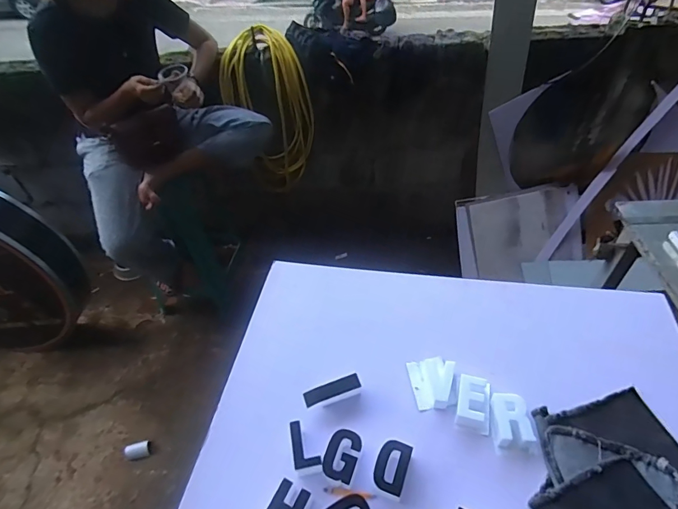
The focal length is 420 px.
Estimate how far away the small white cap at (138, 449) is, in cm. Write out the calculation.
Edge pixels: (124, 455), (150, 447)
Physical size ≈ 9.6 cm
Size in the image = √((150 - 124)² + (455 - 447)²) = 27 px
Distance from the camera = focal length × physical size / size in the image = 420 × 9.6 / 27 = 149.3 cm
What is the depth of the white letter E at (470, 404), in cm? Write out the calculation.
Edge pixels: (478, 377), (472, 430)
Physical size ≈ 10.1 cm
Size in the image = √((478 - 472)² + (430 - 377)²) = 53 px
Distance from the camera = focal length × physical size / size in the image = 420 × 10.1 / 53 = 80.0 cm
